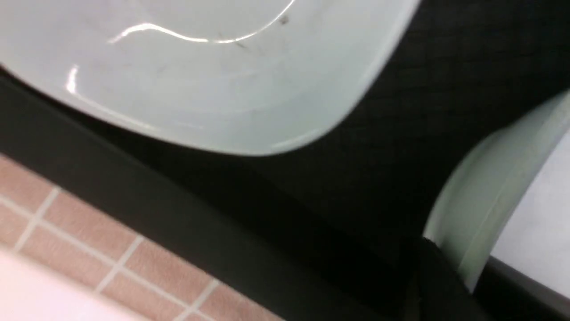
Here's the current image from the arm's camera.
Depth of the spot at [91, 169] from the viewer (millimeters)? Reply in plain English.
The spot at [91, 169] appears at a camera distance of 132 millimeters.

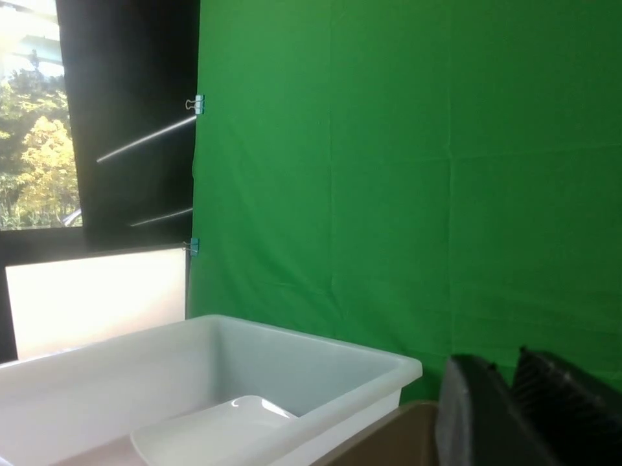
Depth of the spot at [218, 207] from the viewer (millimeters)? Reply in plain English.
The spot at [218, 207] appears at a camera distance of 1002 millimeters.

